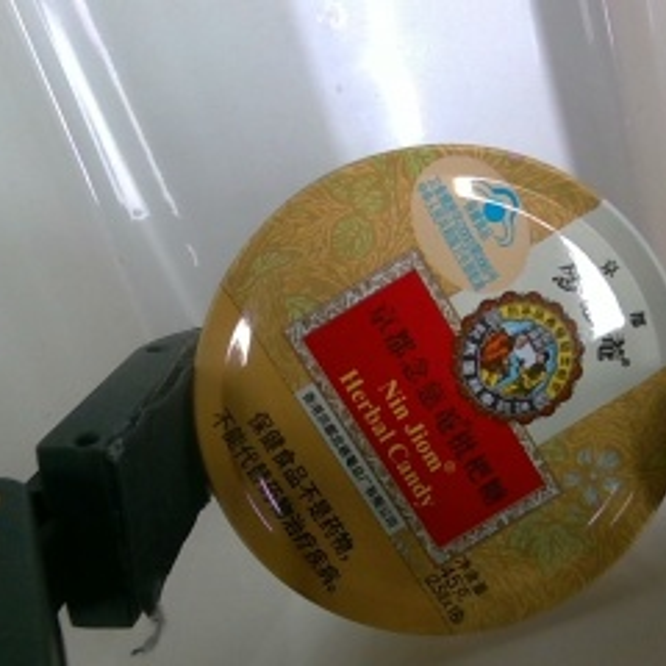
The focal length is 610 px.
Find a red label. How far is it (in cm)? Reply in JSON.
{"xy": [453, 456], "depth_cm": 8.3}
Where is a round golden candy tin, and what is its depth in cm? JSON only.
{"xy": [439, 384], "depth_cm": 8.1}
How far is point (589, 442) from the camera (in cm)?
8.4
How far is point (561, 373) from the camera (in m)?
0.081
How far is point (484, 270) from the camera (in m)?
0.078
